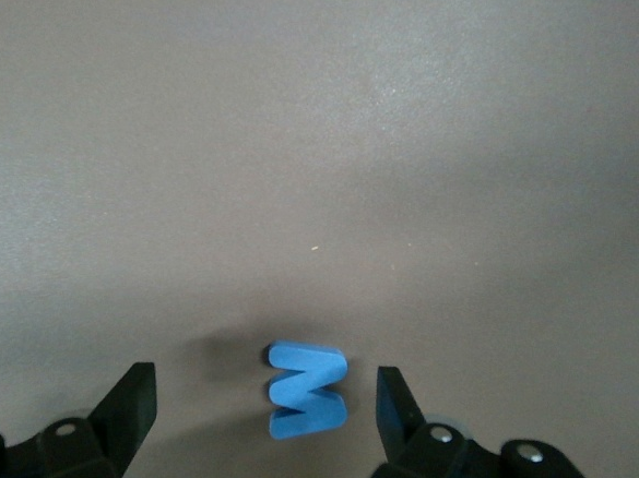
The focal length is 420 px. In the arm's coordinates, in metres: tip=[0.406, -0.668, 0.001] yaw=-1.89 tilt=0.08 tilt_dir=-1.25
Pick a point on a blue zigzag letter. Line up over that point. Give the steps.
Blue zigzag letter: pixel (312, 408)
Spot straight below the gripper: (266, 387)
Gap right in the picture ≈ 0.019 m
Gap up in the picture ≈ -0.010 m
Picture right, in the arm's axes = (cos(yaw), sin(yaw)) = (cos(-1.89), sin(-1.89)) = (-0.314, -0.949)
Picture up, in the arm's axes = (-sin(yaw), cos(yaw)) = (0.949, -0.314)
Move = gap right × picture right + gap up × picture up = 0.019 × (-0.314, -0.949) + (-0.010) × (0.949, -0.314) = (-0.015, -0.015) m
New position = tip + move = (0.406, -0.668) + (-0.015, -0.015) = (0.391, -0.683) m
Distance to move = √((-0.015)² + (-0.015)²) = 0.021 m
Lined up before the move (within 0.02 m)? 0.021 ≥ 0.02, so no
